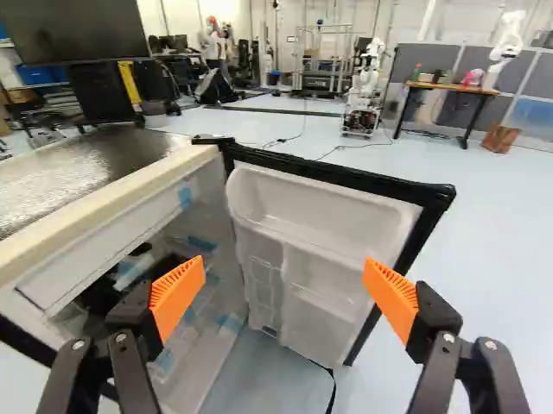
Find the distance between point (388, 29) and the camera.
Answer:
6.31 m
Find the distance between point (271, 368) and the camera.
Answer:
0.79 m
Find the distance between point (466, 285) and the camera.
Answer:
1.10 m
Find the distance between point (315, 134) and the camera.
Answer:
3.13 m
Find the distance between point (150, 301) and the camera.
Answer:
0.12 m
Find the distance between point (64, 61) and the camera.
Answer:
2.53 m
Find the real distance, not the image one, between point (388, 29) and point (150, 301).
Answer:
9.19 m
